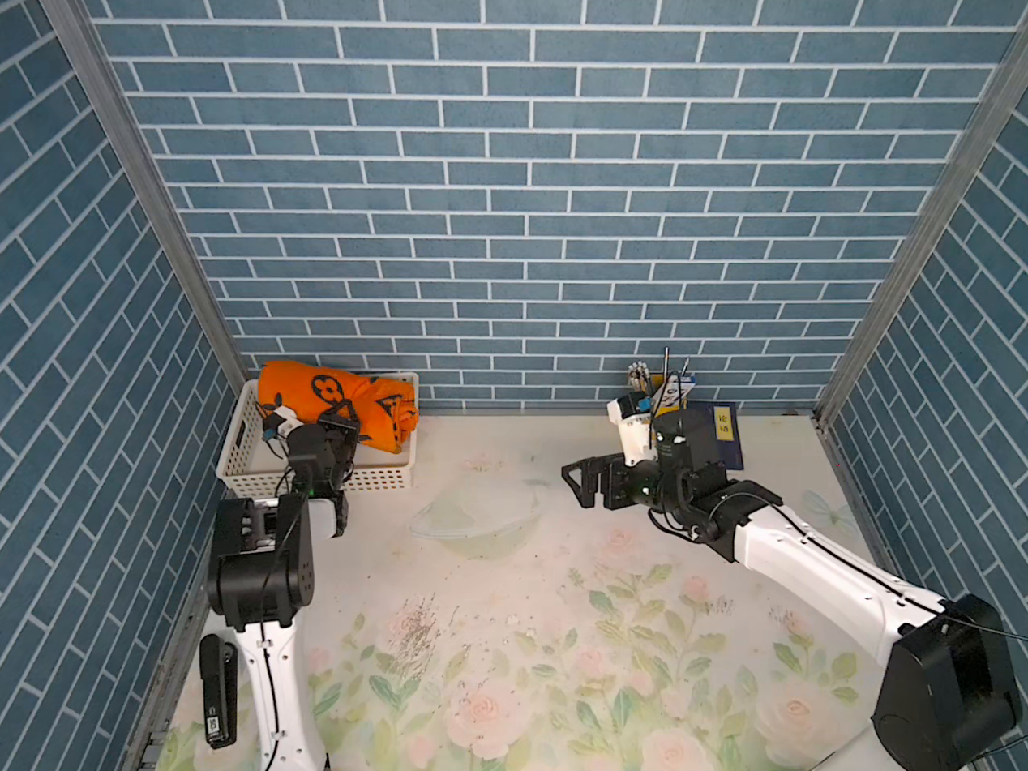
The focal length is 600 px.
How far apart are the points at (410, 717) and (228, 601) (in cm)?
35.7
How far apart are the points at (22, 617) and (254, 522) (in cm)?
28.3
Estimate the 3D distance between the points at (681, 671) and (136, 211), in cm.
106.2
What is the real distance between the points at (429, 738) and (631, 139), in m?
0.896
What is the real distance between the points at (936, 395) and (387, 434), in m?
0.888
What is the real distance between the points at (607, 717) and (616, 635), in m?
0.126
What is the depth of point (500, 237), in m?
0.965
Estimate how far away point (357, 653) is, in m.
0.910
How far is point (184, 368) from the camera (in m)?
1.010
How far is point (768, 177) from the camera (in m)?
0.897
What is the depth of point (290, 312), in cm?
108.2
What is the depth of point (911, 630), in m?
0.460
